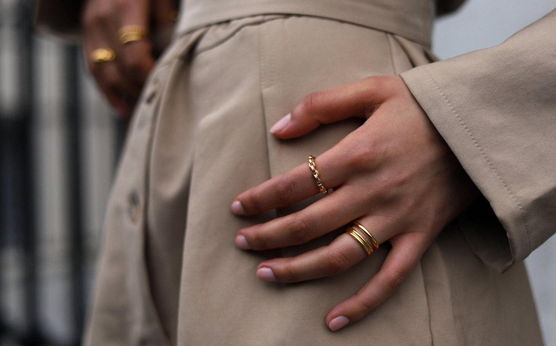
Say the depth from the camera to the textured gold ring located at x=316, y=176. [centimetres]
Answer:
About 29.1 centimetres.
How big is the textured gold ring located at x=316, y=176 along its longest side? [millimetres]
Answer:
About 21 millimetres.
